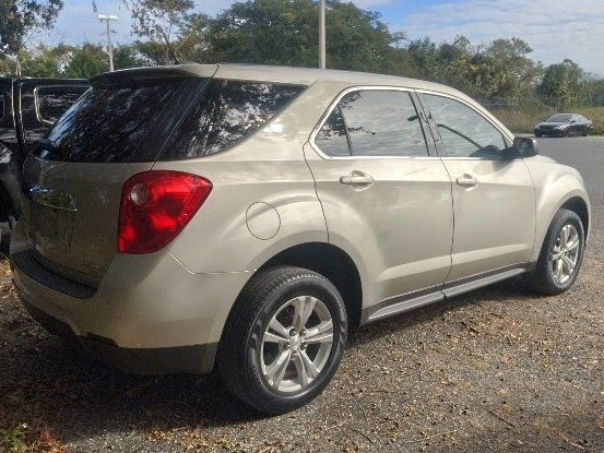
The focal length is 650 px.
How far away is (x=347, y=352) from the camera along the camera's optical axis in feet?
13.1

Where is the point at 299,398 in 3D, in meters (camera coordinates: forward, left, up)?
(3.22, 0.01, -0.85)

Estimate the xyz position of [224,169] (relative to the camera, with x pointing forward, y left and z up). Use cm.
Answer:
(290, 34, 25)

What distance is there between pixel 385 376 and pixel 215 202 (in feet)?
5.00

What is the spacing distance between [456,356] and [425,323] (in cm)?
56

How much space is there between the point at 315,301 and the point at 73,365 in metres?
1.55

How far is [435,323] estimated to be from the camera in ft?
14.7

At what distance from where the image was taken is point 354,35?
36.5 meters

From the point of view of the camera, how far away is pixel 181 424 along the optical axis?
310 centimetres

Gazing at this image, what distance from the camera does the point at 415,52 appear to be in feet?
177

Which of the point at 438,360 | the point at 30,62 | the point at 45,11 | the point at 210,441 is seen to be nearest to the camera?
the point at 210,441

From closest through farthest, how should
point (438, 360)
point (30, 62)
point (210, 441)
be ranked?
1. point (210, 441)
2. point (438, 360)
3. point (30, 62)

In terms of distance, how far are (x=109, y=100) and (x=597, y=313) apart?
3.64 m

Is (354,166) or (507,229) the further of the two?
(507,229)

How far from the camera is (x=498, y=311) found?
15.6 ft

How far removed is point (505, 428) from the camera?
309 cm

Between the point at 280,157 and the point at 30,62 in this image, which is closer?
the point at 280,157

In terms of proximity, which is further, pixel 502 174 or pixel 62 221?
pixel 502 174

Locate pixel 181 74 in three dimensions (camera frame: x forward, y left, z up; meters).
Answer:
(3.09, 0.57, 0.72)

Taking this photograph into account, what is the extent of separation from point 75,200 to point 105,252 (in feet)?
1.10

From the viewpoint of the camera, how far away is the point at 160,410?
10.6 ft

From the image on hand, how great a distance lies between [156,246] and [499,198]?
254 centimetres

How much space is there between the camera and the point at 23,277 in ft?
10.8
